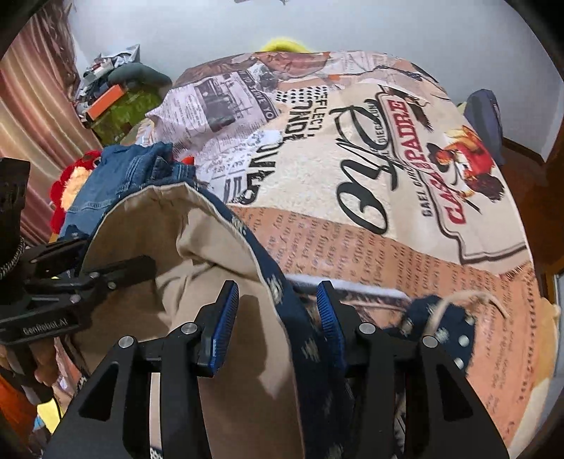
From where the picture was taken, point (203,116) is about sixteen inches away.
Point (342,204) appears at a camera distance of eight inches.
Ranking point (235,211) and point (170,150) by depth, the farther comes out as point (170,150).
